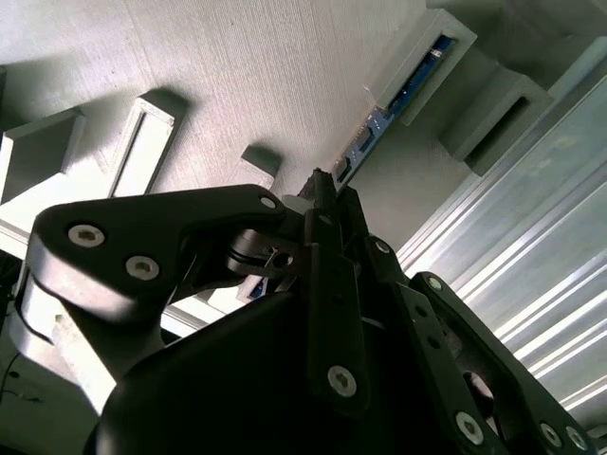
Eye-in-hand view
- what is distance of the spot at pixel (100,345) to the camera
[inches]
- 2.6 in
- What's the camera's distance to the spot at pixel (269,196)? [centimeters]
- 11.9 cm
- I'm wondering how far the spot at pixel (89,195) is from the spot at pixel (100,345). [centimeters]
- 14.6 cm
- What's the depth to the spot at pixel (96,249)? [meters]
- 0.073 m
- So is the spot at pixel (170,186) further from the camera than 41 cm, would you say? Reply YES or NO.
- NO
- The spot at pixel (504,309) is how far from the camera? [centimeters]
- 21.1 cm
